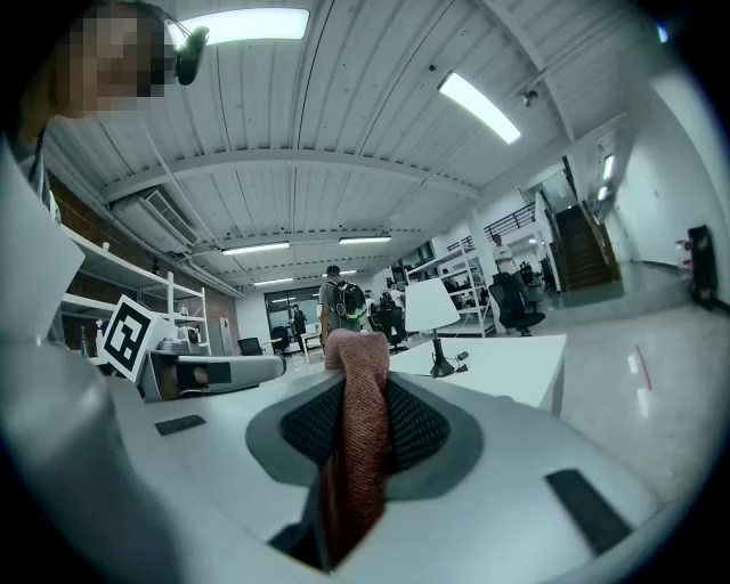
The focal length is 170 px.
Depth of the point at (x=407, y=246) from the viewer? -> Roughly 4.98 meters.
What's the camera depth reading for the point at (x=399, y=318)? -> Roughly 3.21 meters.
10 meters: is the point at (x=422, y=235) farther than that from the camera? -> Nope.
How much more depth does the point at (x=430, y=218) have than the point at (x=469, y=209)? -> Roughly 0.73 meters.
